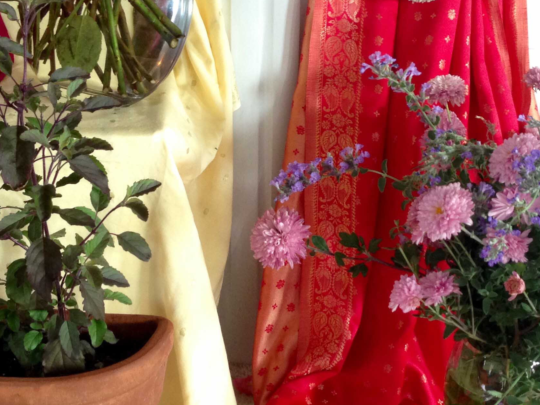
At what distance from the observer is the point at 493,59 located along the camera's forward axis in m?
1.45

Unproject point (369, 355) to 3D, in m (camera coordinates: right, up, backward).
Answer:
(0.20, -0.31, -1.52)

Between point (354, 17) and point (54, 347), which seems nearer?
point (54, 347)

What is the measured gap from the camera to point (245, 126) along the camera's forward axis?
156cm

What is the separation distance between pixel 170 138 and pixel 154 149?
0.04 m

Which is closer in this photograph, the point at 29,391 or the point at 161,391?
the point at 29,391

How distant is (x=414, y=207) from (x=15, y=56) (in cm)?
75

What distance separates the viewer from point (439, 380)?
154 cm

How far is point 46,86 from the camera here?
1.18m

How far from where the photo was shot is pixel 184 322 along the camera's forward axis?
118cm

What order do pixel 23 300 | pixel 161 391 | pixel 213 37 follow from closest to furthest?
pixel 23 300 → pixel 161 391 → pixel 213 37

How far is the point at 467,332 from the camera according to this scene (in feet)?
3.65

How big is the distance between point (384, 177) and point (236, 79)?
42cm

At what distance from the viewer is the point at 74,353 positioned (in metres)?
0.99

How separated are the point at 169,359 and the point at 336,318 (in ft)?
1.32

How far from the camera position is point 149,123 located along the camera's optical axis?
3.75 feet

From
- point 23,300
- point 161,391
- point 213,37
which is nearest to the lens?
point 23,300

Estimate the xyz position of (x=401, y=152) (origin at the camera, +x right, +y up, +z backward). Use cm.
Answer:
(25, 10, -143)

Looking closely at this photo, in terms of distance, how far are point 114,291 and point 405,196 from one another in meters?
0.47

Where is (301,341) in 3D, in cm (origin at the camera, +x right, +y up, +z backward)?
(6, -28, -154)

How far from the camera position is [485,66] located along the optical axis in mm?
1443

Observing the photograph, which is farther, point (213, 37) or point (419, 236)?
point (213, 37)

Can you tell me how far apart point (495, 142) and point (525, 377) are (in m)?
0.37
